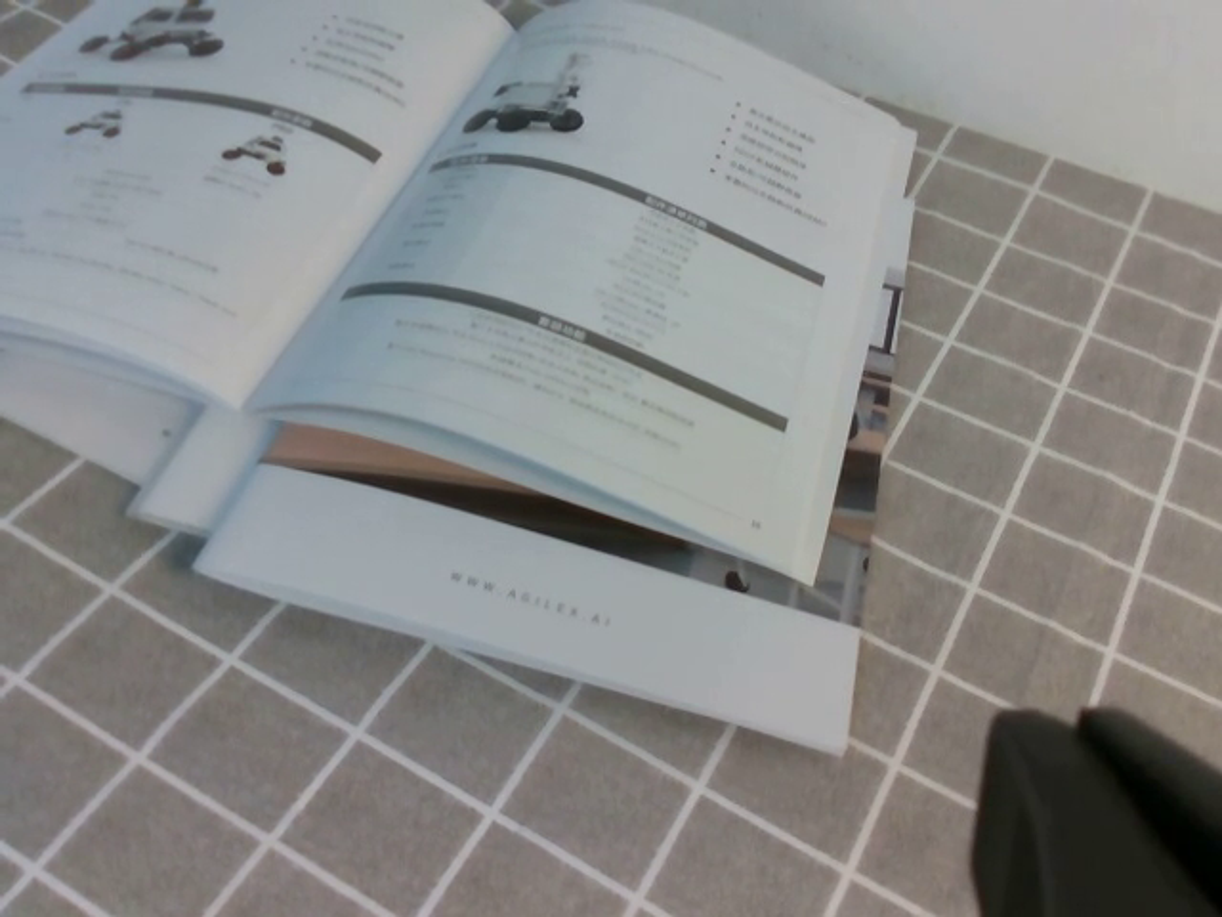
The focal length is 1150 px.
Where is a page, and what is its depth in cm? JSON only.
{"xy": [621, 281], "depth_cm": 44.8}
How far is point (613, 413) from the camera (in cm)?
40.9
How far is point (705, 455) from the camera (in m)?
0.411
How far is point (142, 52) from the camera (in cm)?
54.8
